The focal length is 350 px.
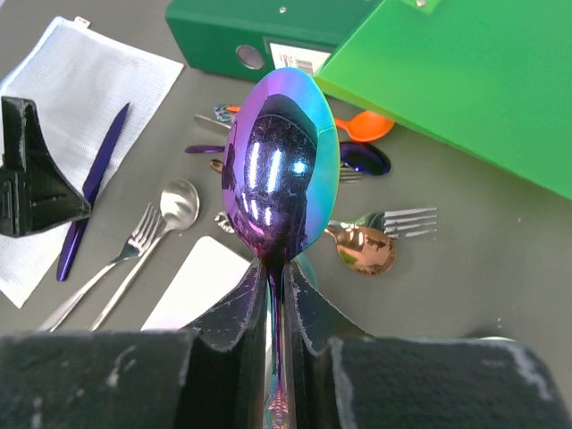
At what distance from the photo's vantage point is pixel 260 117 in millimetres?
121

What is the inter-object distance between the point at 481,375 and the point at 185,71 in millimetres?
447

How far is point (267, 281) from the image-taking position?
4.44 inches

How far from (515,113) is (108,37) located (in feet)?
1.588

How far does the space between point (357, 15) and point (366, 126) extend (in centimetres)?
9.4

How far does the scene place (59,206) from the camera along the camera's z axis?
0.300 meters

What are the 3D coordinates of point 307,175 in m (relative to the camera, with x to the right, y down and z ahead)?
(0.007, -0.014, 0.119)

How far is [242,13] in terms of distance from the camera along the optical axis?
31.9cm

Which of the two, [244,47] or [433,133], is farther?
[244,47]

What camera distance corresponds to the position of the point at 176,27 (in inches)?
13.51

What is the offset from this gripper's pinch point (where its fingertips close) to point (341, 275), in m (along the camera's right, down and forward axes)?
(0.053, 0.031, 0.158)

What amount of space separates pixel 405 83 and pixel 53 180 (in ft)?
0.946

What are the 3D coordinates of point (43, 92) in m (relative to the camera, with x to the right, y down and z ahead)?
(-0.322, -0.166, 0.459)

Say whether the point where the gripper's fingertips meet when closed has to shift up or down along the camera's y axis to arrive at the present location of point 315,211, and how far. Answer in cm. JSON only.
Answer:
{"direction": "up", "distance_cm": 2.2}

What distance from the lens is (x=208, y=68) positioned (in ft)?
1.264

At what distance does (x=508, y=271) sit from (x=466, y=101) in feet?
0.465

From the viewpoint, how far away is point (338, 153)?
0.131m

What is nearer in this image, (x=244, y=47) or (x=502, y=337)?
(x=502, y=337)

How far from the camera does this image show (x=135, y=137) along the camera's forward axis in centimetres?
40.3

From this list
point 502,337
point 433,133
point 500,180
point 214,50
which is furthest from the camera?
point 214,50

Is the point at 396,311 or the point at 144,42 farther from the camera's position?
the point at 144,42

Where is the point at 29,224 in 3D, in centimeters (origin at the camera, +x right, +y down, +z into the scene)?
(-19.5, 0.6, 26.4)

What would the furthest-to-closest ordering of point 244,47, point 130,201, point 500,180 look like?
point 130,201 → point 244,47 → point 500,180

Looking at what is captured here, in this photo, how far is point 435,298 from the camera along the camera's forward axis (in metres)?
0.284

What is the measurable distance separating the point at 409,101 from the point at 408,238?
121 millimetres

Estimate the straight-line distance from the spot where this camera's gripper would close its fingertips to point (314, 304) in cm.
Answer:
5.7

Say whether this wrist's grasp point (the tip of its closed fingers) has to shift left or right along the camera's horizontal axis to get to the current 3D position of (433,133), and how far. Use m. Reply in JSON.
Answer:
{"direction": "right", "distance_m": 0.098}
